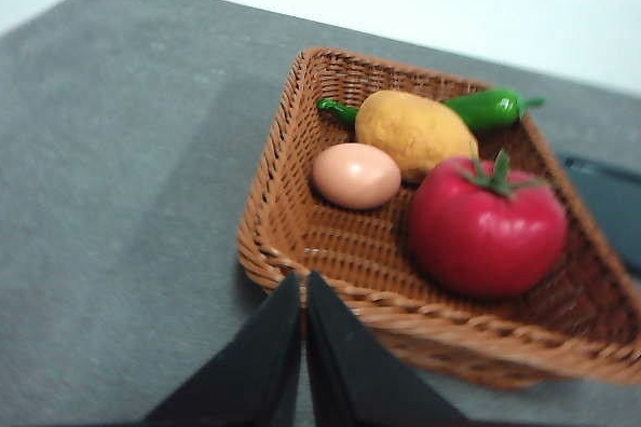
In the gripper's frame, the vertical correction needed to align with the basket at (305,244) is 7 cm down.
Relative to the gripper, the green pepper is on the right.
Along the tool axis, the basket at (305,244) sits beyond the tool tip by 15 cm.
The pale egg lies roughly 19 cm from the fingertips.
